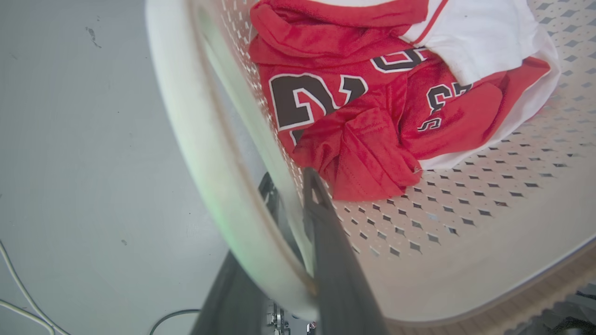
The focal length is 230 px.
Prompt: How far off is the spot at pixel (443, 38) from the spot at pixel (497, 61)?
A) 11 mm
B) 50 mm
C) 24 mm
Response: B)

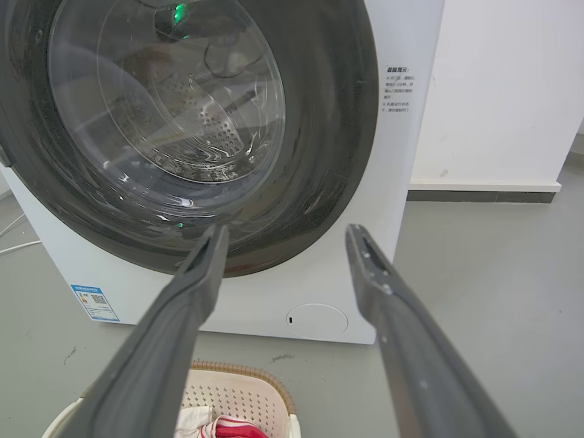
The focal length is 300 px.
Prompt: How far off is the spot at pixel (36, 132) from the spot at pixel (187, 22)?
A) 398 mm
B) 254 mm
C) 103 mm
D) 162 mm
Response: B)

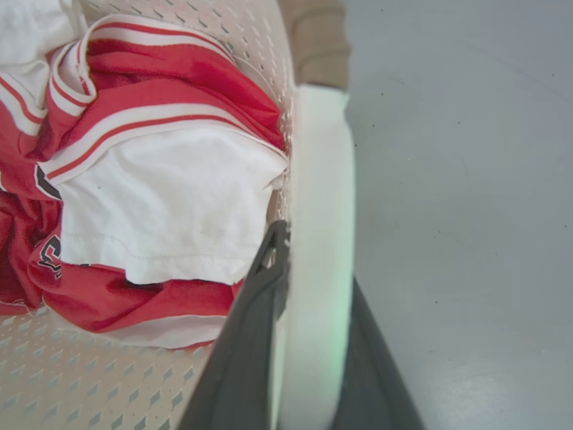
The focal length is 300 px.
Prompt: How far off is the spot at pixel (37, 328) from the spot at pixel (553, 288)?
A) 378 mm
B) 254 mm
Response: A)

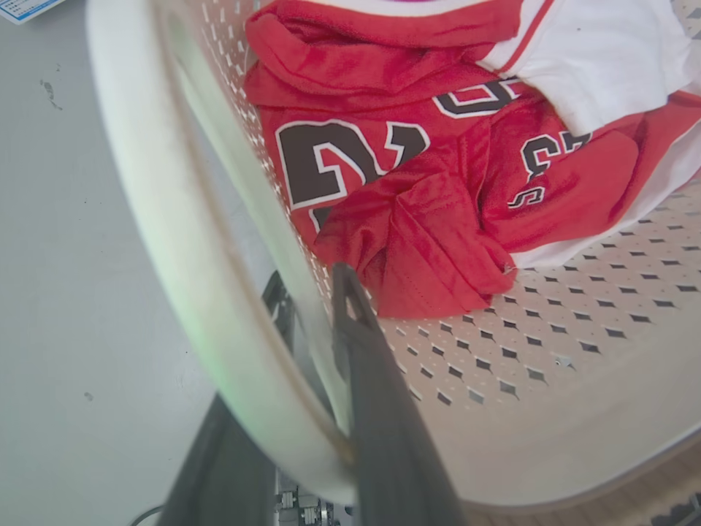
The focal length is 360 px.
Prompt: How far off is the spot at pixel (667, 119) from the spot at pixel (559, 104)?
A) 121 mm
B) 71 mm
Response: B)

